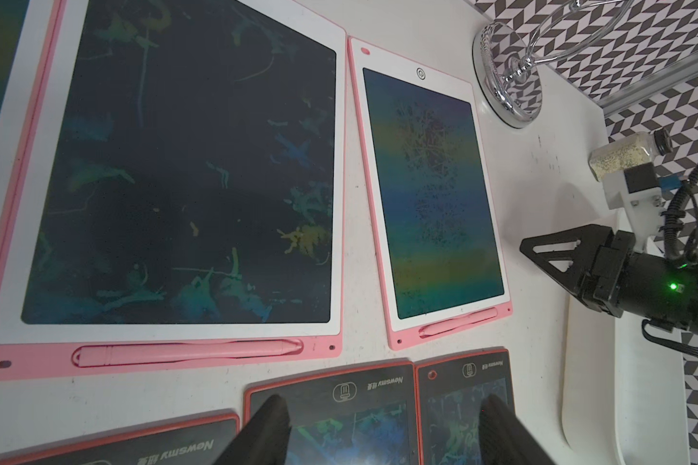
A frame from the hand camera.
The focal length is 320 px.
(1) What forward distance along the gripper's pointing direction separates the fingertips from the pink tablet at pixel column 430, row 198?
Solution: 10.6 inches
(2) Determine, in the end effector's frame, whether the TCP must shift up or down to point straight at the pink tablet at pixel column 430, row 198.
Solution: Down
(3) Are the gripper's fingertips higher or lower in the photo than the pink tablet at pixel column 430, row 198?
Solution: Lower
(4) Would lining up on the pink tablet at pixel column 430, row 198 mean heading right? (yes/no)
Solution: Yes
